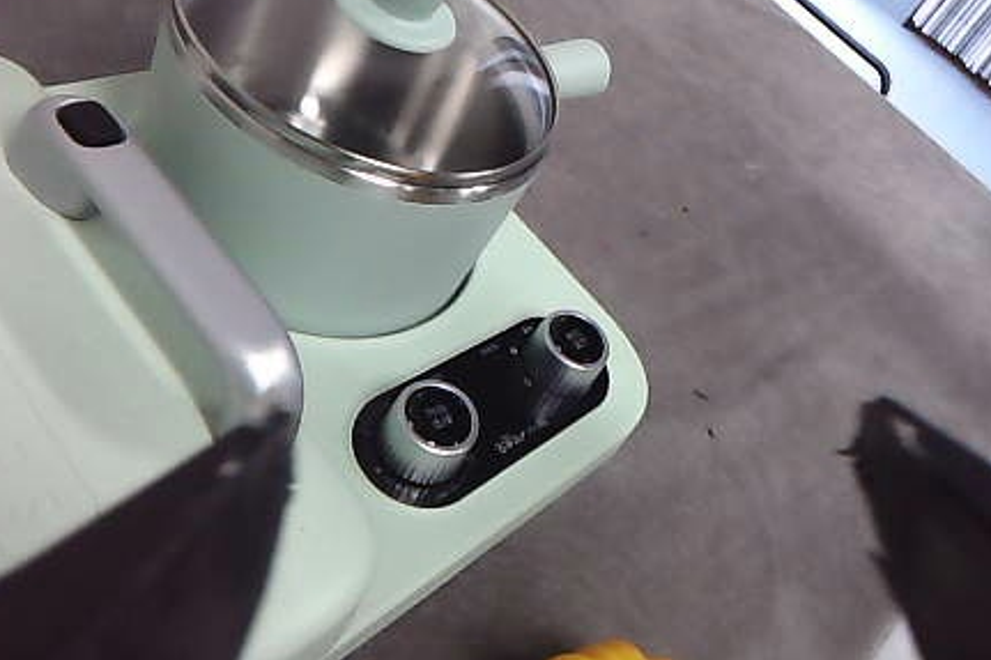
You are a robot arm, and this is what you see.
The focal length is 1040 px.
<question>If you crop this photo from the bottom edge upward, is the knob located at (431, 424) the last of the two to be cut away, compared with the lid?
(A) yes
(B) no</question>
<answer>(B) no</answer>
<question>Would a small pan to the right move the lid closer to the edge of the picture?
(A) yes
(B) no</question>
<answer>(A) yes</answer>
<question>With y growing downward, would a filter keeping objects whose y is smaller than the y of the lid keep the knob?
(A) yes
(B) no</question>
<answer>(B) no</answer>
